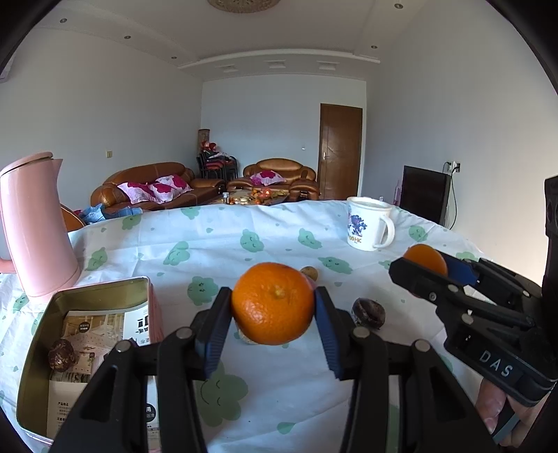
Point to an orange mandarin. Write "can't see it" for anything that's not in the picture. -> [272, 302]
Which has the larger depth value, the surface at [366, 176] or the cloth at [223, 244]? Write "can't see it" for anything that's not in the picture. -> the surface at [366, 176]
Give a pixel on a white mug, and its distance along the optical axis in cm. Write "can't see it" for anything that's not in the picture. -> [368, 223], 38.6 cm
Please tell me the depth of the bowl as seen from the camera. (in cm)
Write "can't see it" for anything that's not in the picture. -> can't see it
